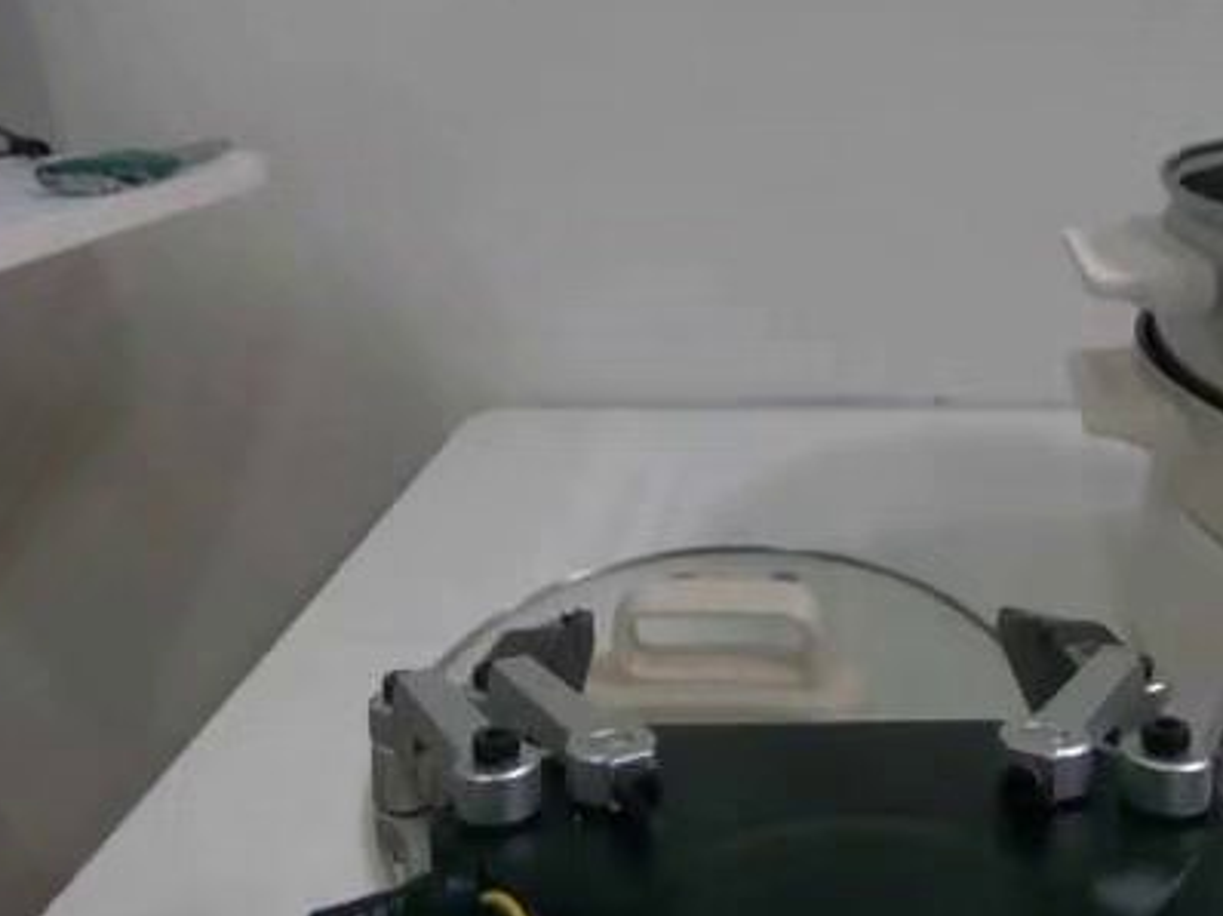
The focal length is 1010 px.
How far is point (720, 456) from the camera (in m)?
0.69
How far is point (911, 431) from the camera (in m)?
0.71
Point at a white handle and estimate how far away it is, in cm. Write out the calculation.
Pixel: (1144, 268)
Opposite edges: (1077, 265), (1212, 265)
Span in the image = 1212 − 1077 = 135 px
Real span ≈ 4.8 cm
Distance from the camera = focal length × real span / span in the image = 1010 × 4.8 / 135 = 35.9 cm
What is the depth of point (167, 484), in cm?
85.5
